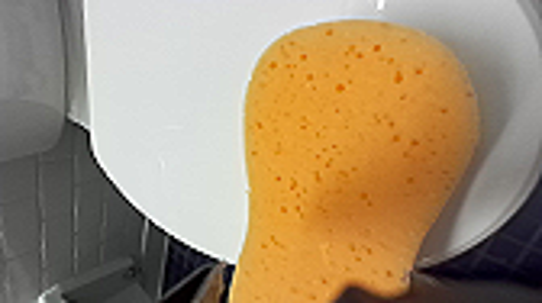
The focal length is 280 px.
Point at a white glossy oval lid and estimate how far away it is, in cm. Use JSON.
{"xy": [175, 49], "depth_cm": 28.1}
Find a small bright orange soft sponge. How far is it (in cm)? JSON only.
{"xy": [362, 111], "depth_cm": 13.1}
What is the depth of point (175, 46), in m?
0.280
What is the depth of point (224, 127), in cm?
26.7
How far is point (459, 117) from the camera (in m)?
0.114
